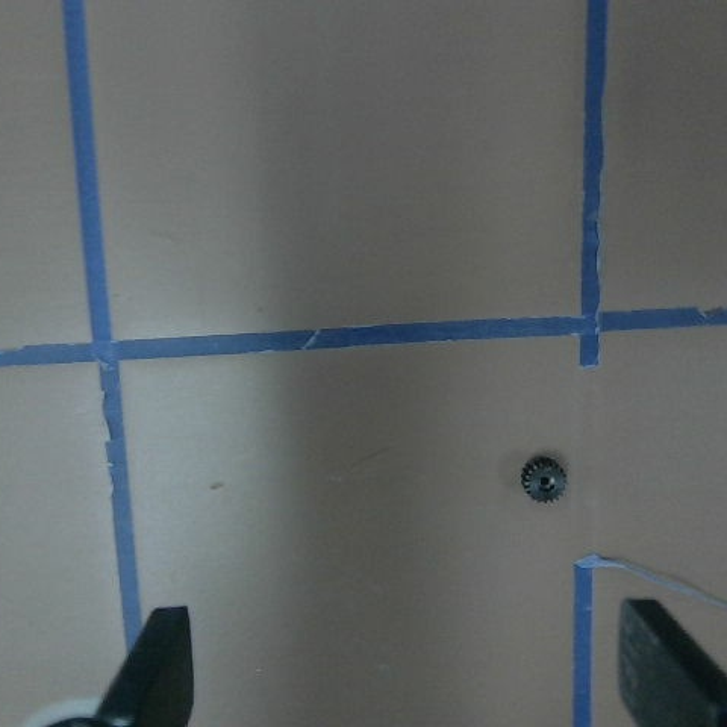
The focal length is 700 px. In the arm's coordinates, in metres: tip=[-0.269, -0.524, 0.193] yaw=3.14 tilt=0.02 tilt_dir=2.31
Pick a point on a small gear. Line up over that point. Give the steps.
Small gear: at (544, 477)
Going straight down, the gripper lands at: (367, 428)
Offset right in the picture ≈ 0.089 m
Offset up in the picture ≈ -0.026 m
Picture right, in the arm's axes = (cos(yaw), sin(yaw)) = (cos(3.14), sin(3.14)) = (-1.000, 0.002)
Picture up, in the arm's axes = (-sin(yaw), cos(yaw)) = (-0.002, -1.000)
Move = offset right · picture right + offset up · picture up = 0.089 · (-1.000, 0.002) + (-0.026) · (-0.002, -1.000) = (-0.089, 0.026) m
New position = tip + move = (-0.269, -0.524) + (-0.089, 0.026) = (-0.358, -0.498) m
Distance to move = √((-0.089)² + 0.026²) = 0.093 m
Already lined up (within 0.02 m)? 0.093 ≥ 0.02, so no
